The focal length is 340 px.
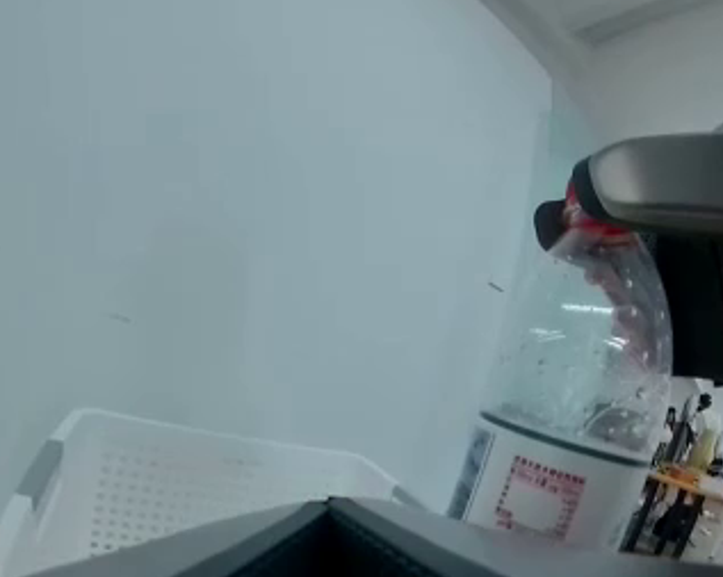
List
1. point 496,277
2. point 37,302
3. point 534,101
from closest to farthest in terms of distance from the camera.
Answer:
point 37,302 < point 496,277 < point 534,101

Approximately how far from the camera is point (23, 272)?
0.474 metres

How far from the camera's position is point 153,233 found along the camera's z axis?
0.609 metres

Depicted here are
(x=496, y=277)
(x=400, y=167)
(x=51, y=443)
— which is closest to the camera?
(x=51, y=443)

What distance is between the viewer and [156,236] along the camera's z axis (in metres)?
0.611

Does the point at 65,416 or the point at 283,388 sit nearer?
the point at 65,416

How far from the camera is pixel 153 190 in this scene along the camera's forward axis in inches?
23.91

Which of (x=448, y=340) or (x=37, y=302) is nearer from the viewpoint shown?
(x=37, y=302)

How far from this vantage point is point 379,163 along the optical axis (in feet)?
2.926

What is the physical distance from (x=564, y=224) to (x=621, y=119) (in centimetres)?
236.4

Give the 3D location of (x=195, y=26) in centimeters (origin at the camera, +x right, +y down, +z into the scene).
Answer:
(-35.3, -59.9, 63.1)

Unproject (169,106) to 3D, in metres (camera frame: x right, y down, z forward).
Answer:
(-0.384, -0.389, 0.617)

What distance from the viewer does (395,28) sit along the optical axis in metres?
0.923

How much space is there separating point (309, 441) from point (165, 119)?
2.618 feet

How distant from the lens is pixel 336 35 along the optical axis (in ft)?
2.687

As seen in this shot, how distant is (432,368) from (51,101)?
44.86 inches

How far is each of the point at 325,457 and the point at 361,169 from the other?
692 millimetres

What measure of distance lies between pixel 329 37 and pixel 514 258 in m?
0.918

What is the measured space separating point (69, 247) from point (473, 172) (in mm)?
1105

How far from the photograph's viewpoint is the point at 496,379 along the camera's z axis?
1.172m

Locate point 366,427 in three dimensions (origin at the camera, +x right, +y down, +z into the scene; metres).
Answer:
(0.016, 0.373, 0.877)

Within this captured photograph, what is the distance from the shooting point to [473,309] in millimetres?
1091

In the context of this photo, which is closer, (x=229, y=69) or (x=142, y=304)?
(x=142, y=304)
